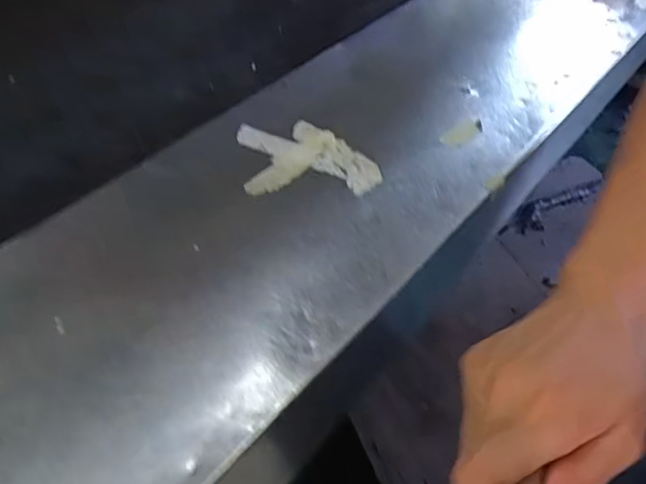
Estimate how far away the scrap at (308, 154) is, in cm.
41.3
